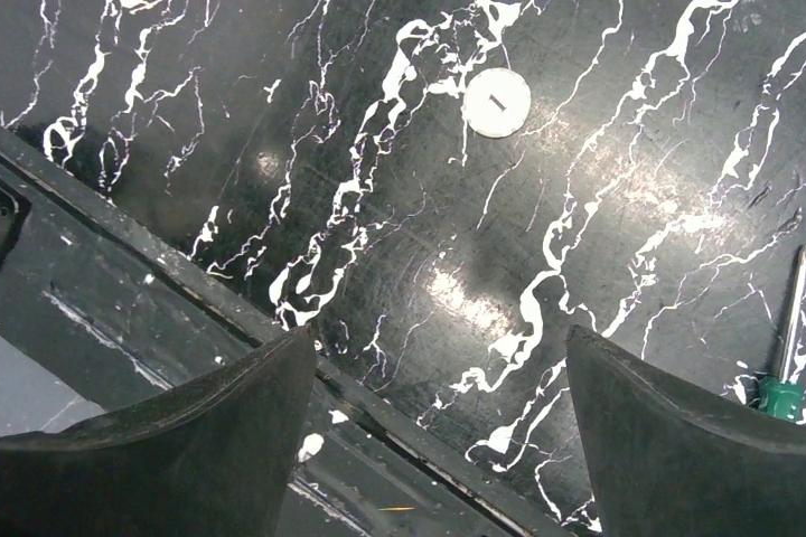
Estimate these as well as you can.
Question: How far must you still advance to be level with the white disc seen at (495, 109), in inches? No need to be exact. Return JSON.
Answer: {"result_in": 7}

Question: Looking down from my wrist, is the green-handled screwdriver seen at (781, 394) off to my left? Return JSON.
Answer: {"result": false}

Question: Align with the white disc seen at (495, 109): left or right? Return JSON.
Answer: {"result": "right"}

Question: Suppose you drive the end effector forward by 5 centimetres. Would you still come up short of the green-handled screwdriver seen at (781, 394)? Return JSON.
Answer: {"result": false}

